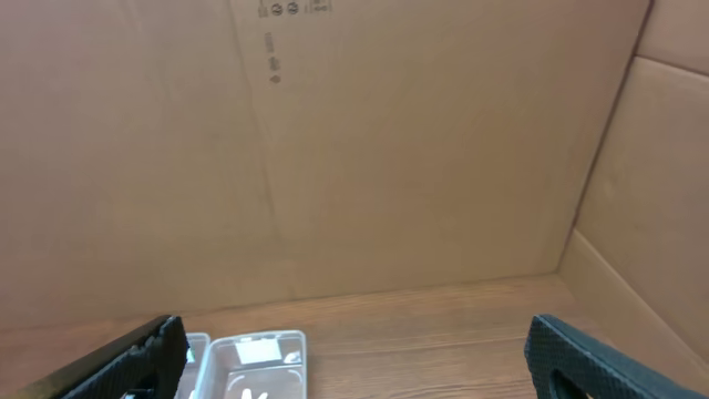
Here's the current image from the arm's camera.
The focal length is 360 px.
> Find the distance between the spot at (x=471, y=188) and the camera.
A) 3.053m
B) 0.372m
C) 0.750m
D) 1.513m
C
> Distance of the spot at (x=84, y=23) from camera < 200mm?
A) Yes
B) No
B
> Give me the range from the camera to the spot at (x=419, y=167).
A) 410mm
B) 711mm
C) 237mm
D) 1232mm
B
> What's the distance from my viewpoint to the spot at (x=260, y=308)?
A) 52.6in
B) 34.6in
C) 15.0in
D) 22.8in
B
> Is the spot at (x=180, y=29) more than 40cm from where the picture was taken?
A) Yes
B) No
A
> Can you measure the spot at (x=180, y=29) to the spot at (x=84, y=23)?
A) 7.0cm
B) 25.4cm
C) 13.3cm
C
